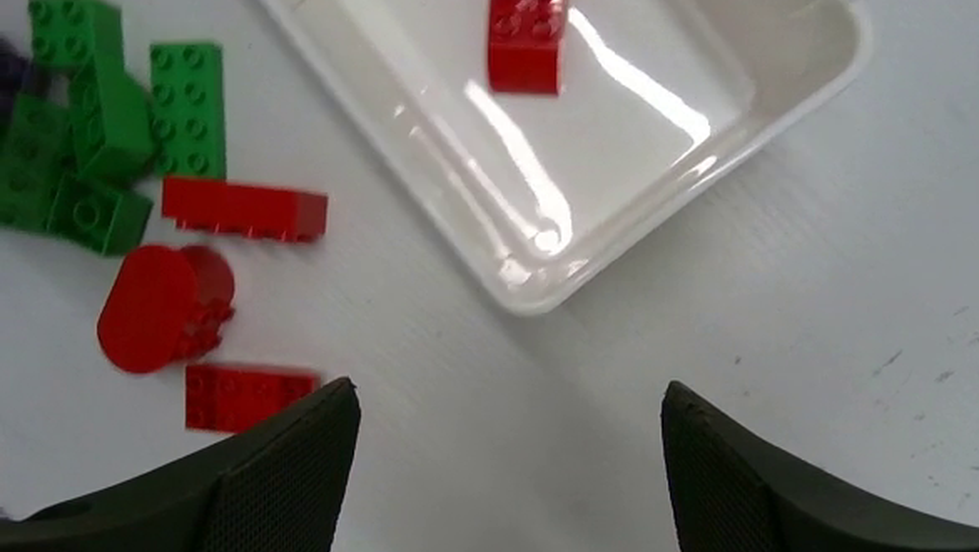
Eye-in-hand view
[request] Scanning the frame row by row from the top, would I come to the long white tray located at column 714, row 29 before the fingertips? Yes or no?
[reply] Yes.
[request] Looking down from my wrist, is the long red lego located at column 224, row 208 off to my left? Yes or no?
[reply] yes
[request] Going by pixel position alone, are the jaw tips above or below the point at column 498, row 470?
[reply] The jaw tips appear above the point at column 498, row 470 in the camera image.
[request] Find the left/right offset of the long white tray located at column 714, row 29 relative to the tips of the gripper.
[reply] It comes to 8.2 centimetres to the right.
